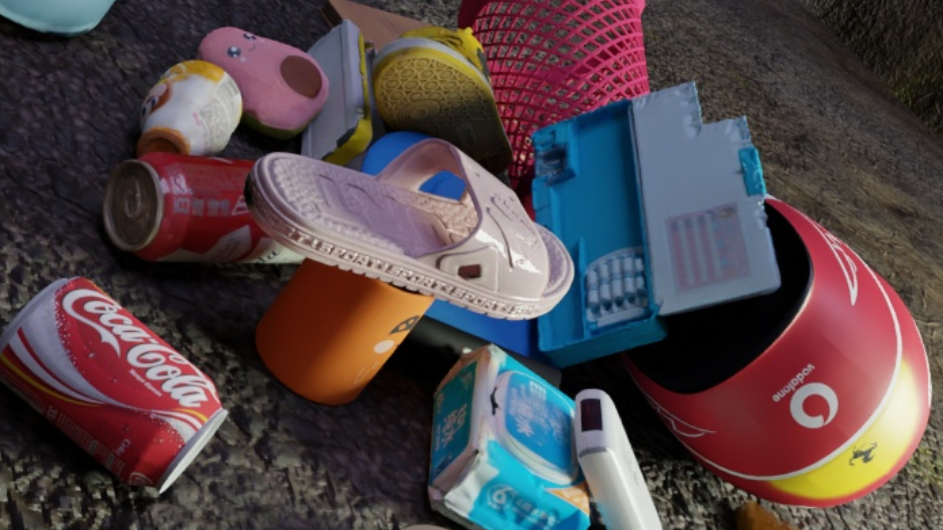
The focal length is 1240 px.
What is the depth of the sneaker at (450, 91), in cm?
102.7
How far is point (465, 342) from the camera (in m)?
0.834
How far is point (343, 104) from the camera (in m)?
1.000
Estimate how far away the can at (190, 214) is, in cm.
79.9
